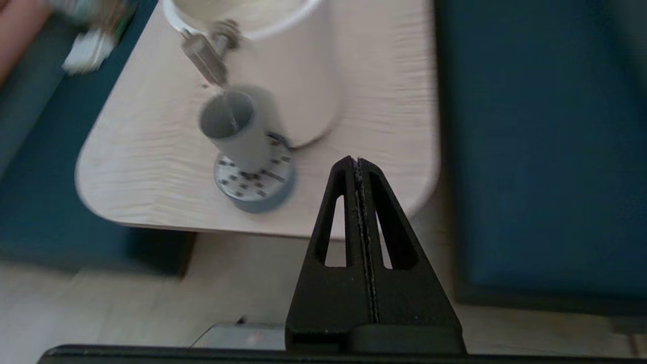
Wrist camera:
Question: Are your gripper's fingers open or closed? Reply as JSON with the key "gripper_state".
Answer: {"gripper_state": "closed"}

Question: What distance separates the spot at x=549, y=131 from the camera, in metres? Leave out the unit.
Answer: 0.866

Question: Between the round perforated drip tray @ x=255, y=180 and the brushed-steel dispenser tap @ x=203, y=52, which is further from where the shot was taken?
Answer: round perforated drip tray

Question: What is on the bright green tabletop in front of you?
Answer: The tabletop is actually a pale wood colour, not bright green, and it holds a large white container with a tap and a cup on a round perforated tray.

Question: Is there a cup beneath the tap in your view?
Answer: Yes, there is a grey cup beneath the tap.

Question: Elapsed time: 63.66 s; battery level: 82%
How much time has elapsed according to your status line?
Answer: The elapsed time is 63.66 s.

